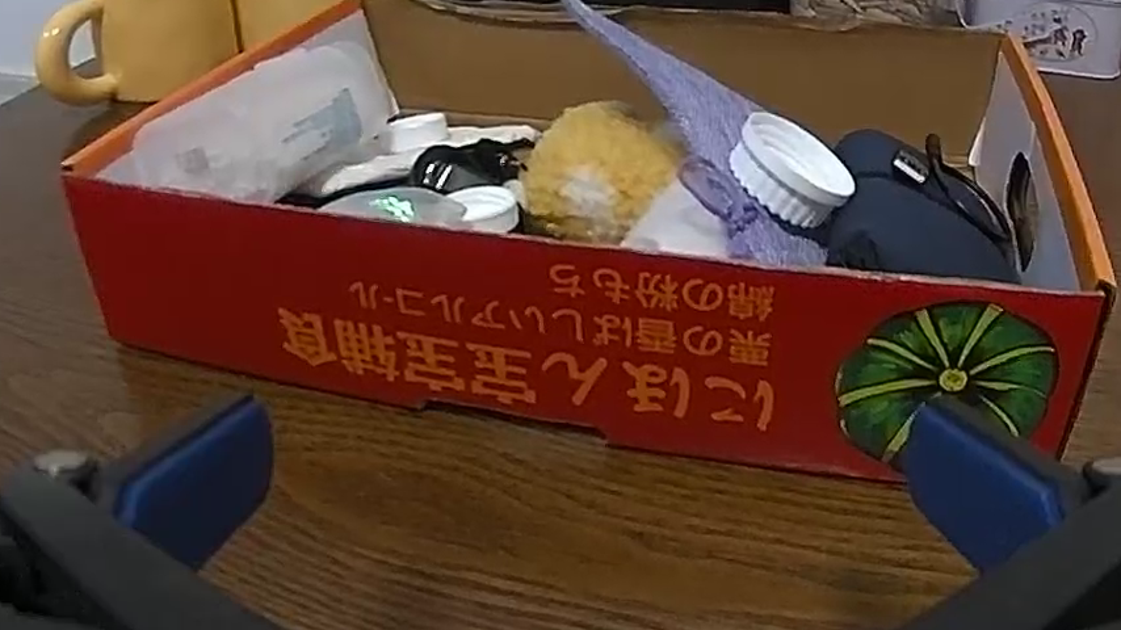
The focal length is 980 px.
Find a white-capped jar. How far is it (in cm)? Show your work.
Pixel: (788, 166)
Opposite edges: (740, 129), (833, 211)
Size in the image = √((833 - 740)² + (211 - 129)²) = 124 px
Actual size ≈ 3.9 cm
Depth = focal length × actual size / size in the image = 980 × 3.9 / 124 = 30.8 cm
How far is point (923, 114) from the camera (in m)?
0.437
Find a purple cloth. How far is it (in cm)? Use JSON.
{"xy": [683, 93], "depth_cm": 32.8}
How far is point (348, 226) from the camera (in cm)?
26.7
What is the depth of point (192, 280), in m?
0.298
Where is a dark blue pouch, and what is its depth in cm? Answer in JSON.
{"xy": [919, 211], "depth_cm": 29.8}
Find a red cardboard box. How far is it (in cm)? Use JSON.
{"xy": [591, 356], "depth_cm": 26.5}
